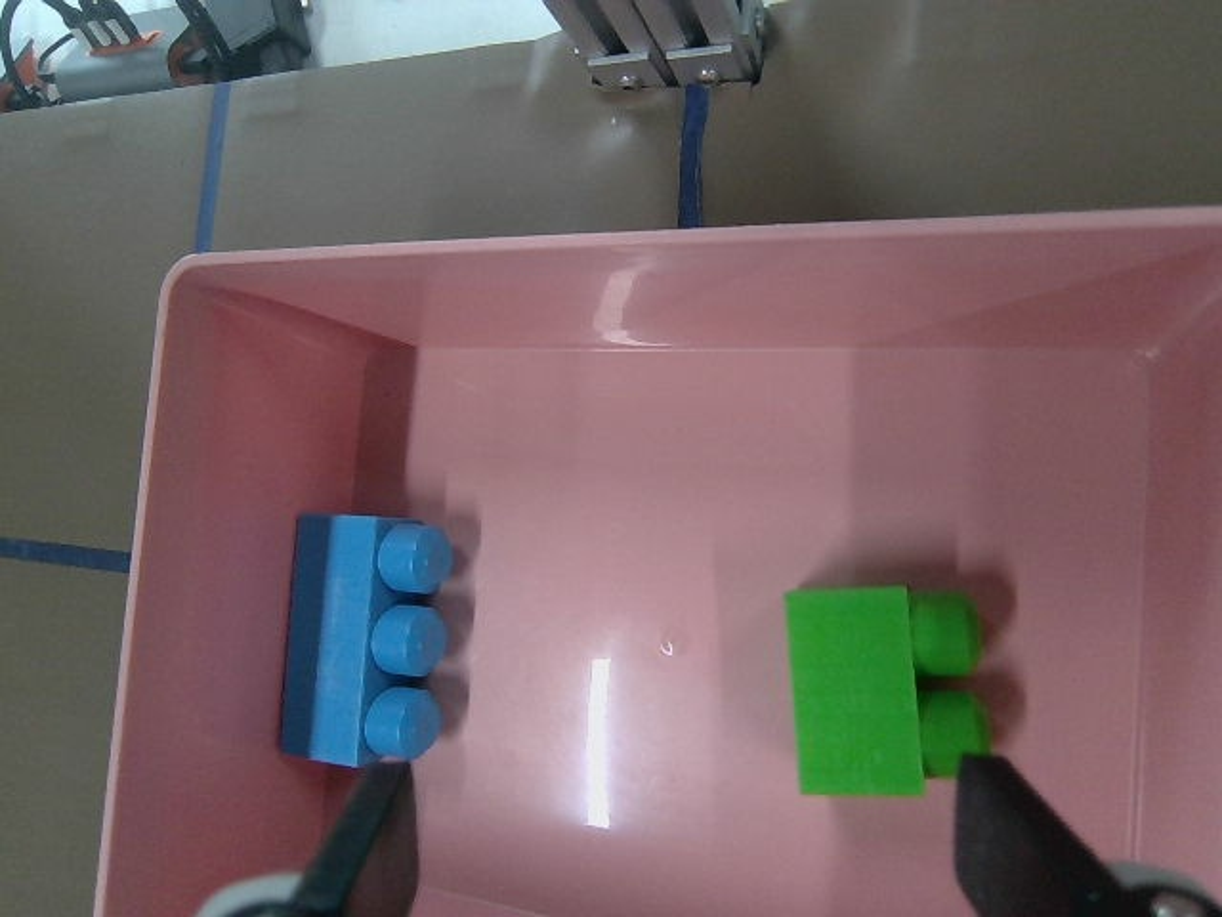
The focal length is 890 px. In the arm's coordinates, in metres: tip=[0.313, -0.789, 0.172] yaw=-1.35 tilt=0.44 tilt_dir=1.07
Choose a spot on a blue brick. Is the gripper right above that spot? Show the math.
Blue brick: pixel (337, 679)
Spot straight below the gripper: (794, 705)
Error right in the image ≈ -0.175 m
Error up in the image ≈ 0.007 m
Image right, in the arm's axes = (cos(yaw), sin(yaw)) = (cos(-1.35), sin(-1.35)) = (0.219, -0.976)
Image up, in the arm's axes = (-sin(yaw), cos(yaw)) = (0.976, 0.219)
Move = error right * image right + error up * image up = -0.175 * (0.219, -0.976) + 0.007 * (0.976, 0.219) = (-0.031, 0.172) m
Goal = tip + move = (0.313, -0.789) + (-0.031, 0.172) = (0.282, -0.617) m
Length of the move = sqrt((-0.031)^2 + 0.172^2) = 0.175 m
Lined up (within 0.02 m)? 0.175 >= 0.02, so no
